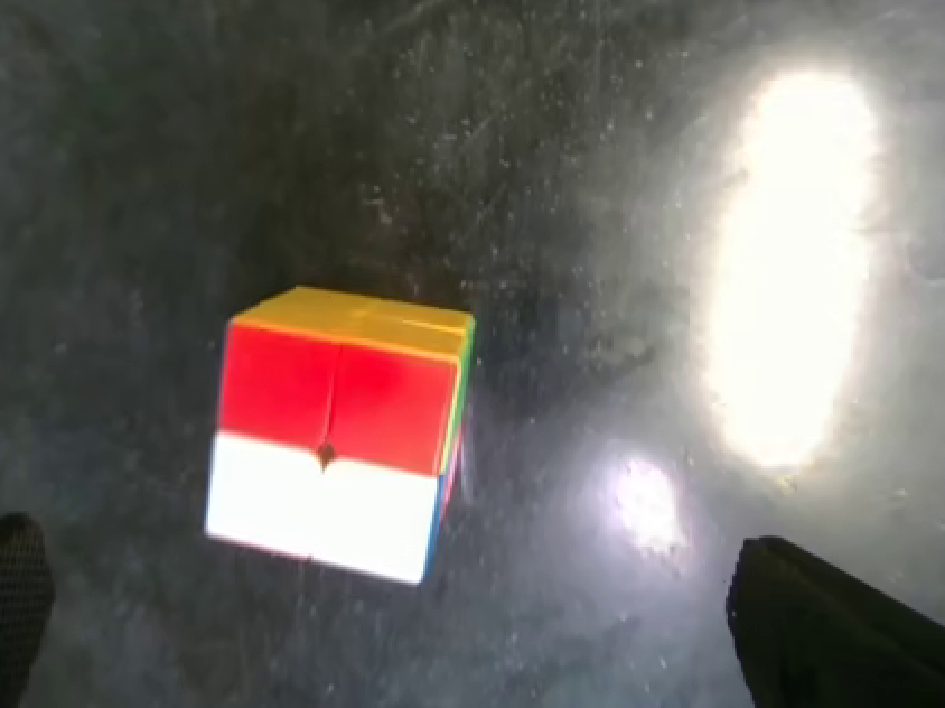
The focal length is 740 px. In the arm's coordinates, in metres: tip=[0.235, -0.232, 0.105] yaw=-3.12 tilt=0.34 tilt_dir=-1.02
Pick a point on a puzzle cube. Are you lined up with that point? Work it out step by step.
Puzzle cube: pixel (345, 364)
Where the gripper would land: (453, 400)
Gap right in the image ~ -0.024 m
Gap up in the image ~ 0.007 m
Image right, in the arm's axes = (cos(yaw), sin(yaw)) = (cos(-3.12), sin(-3.12)) = (-1.000, -0.022)
Image up, in the arm's axes = (-sin(yaw), cos(yaw)) = (0.022, -1.000)
Move = gap right * image right + gap up * image up = -0.024 * (-1.000, -0.022) + 0.007 * (0.022, -1.000) = (0.024, -0.006) m
New position = tip + move = (0.235, -0.232) + (0.024, -0.006) = (0.259, -0.238) m
Length of the move = sqrt(0.024**2 + (-0.006)**2) = 0.025 m
Lined up (within 0.02 m)? 0.025 >= 0.02, so no
